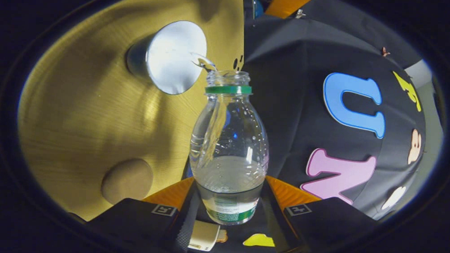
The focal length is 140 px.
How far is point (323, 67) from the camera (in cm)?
41.2
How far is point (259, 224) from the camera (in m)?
0.373
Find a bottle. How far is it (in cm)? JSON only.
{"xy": [228, 142], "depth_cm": 9.6}
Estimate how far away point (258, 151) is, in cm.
10.1
